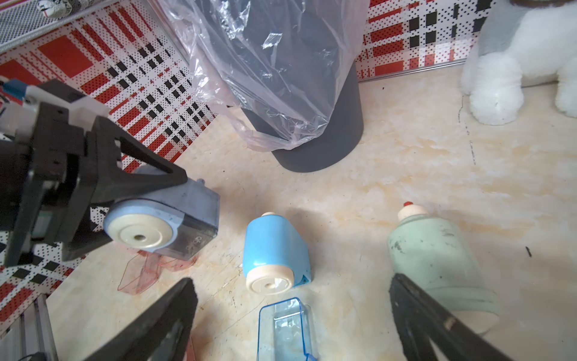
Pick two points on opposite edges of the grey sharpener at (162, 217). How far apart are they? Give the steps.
Real size ~ 7.2 cm
Edge pixels: (154, 190), (176, 258)
Size in the image = sqrt((176 - 154)**2 + (258 - 190)**2) = 71 px
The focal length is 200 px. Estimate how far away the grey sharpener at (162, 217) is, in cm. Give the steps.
Depth = focal length * real size / size in the image = 200 * 7.2 / 71 = 20.3 cm
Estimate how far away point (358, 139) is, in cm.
36.9
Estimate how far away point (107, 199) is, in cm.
14.8
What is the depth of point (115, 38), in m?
0.583
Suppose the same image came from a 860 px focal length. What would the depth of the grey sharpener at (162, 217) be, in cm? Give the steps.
Depth = focal length * real size / size in the image = 860 * 7.2 / 71 = 87.2 cm
